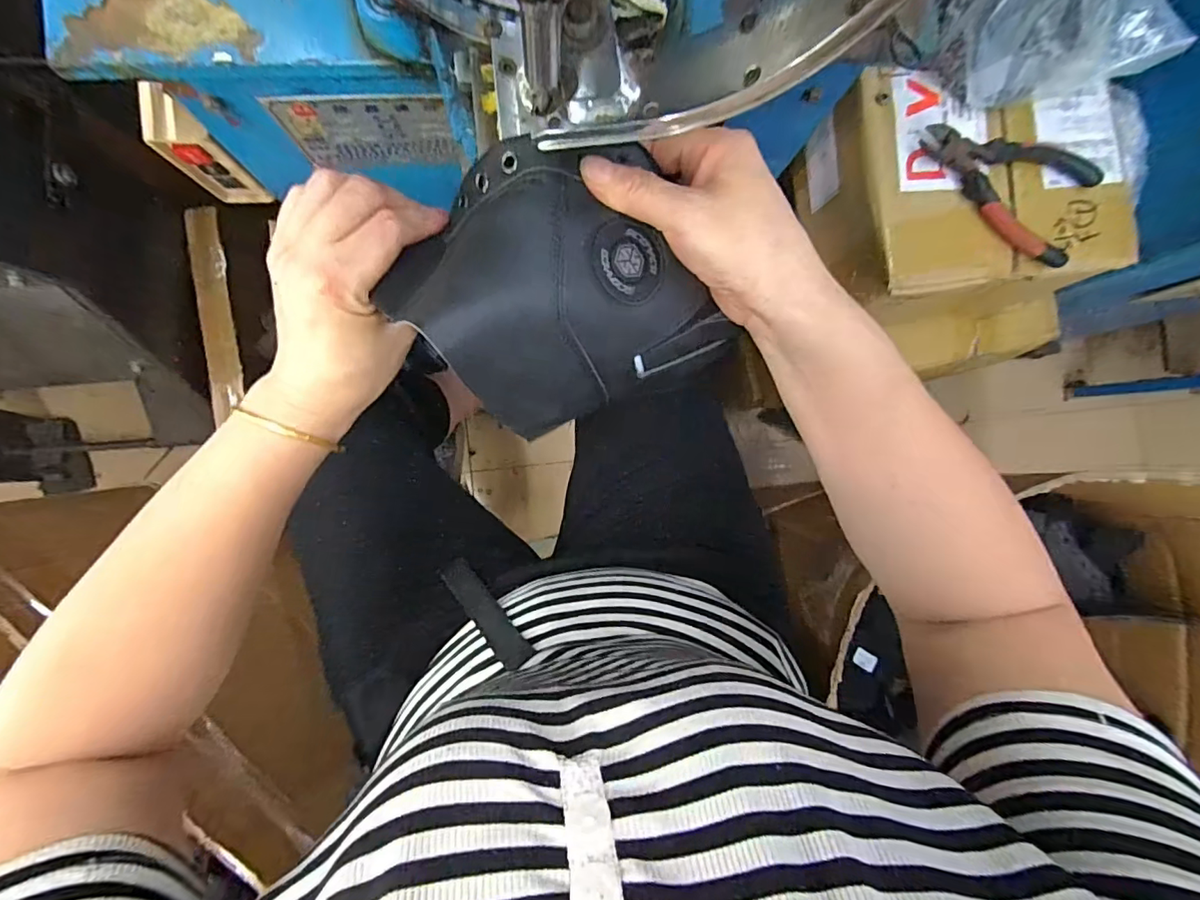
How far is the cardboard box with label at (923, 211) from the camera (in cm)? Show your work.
Opposite edges: (794, 189), (1132, 189)
Actual span ≈ 31.6 cm
Span in the image = 1132 - 794 = 338 px
Focal length ≈ 520 px
Distance = focal length · actual span / span in the image = 520 · 31.6 / 338 = 48.6 cm
